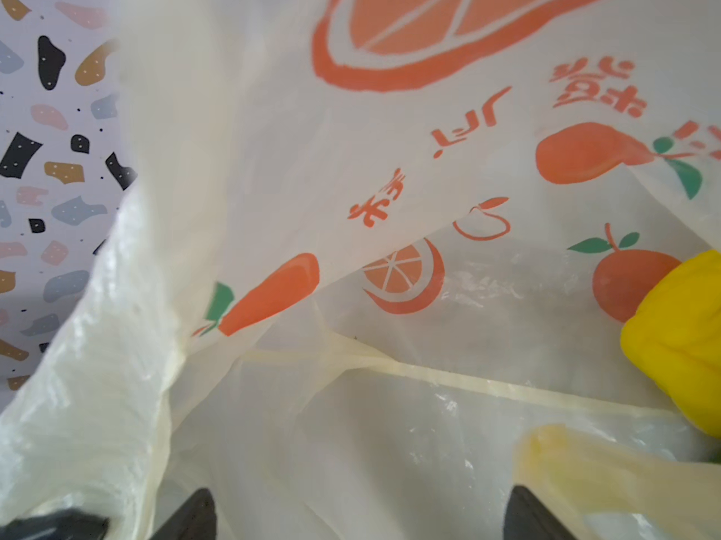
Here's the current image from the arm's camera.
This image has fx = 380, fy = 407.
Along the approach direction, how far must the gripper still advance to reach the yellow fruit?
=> 6.8 cm
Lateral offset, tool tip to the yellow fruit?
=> Right by 14.1 cm
